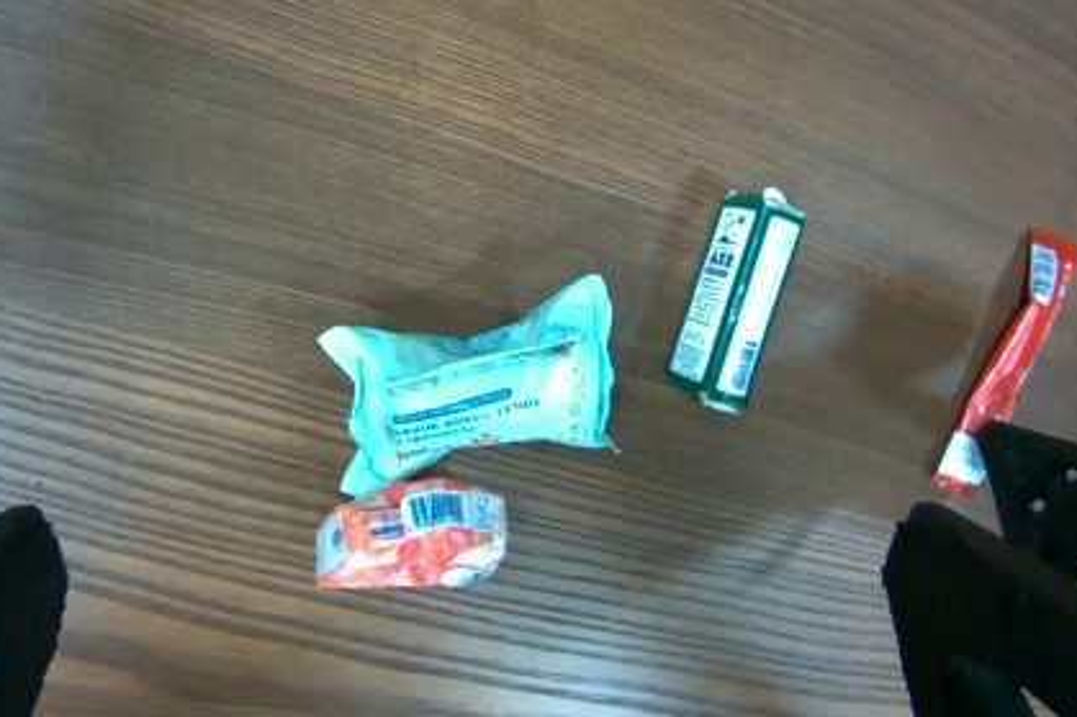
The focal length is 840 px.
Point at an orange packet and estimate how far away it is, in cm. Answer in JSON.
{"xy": [412, 538], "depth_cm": 32.9}
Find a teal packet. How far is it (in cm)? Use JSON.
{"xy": [515, 384], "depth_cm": 33.7}
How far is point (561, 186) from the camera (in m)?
0.380
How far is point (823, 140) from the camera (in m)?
0.416
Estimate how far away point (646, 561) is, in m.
0.414
